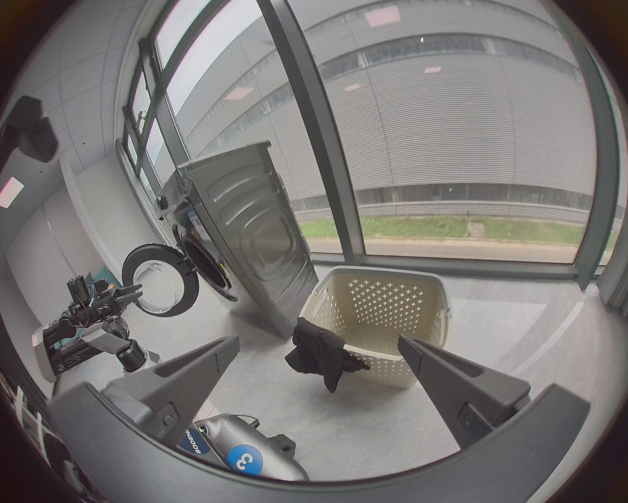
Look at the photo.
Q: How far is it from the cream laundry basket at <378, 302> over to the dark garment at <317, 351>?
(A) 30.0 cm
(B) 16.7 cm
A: A
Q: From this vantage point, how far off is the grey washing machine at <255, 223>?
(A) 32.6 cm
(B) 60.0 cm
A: B
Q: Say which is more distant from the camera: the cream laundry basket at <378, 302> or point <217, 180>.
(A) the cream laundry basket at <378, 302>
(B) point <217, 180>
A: A
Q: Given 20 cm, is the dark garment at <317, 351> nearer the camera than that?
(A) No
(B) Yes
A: A
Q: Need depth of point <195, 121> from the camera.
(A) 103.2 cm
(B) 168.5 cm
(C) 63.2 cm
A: A
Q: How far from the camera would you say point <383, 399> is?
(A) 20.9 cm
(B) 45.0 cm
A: B
